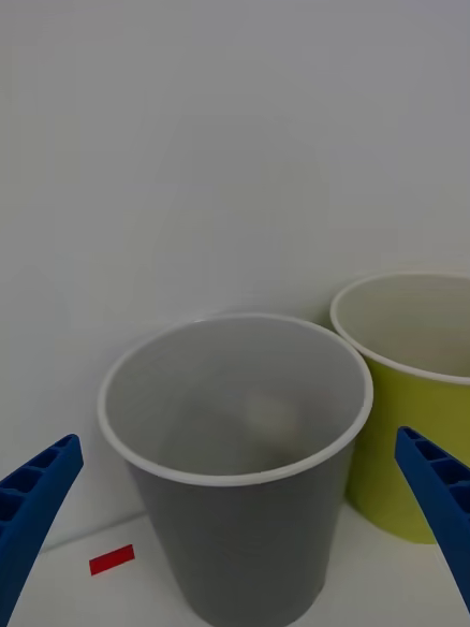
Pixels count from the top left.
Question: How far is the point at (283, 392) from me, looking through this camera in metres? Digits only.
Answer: 0.430

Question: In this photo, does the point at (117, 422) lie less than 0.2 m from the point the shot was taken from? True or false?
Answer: False

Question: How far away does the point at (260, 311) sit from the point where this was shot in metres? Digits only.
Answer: 0.443

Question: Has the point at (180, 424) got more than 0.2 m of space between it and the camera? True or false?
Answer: True

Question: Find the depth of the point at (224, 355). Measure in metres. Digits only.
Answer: 0.428

